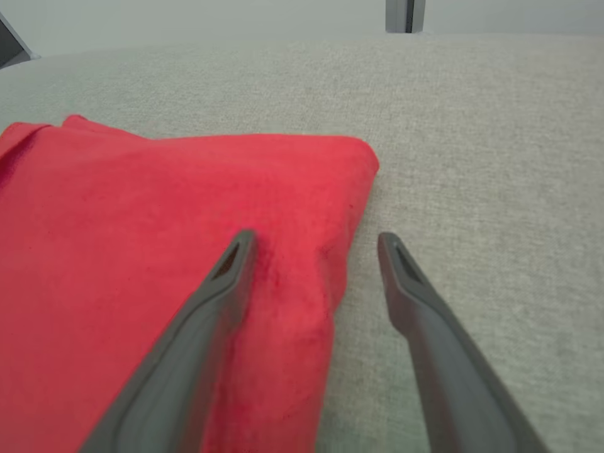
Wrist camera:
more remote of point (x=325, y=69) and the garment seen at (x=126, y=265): point (x=325, y=69)
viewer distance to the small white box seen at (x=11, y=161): not in this picture
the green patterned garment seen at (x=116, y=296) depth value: can't see any green patterned garment
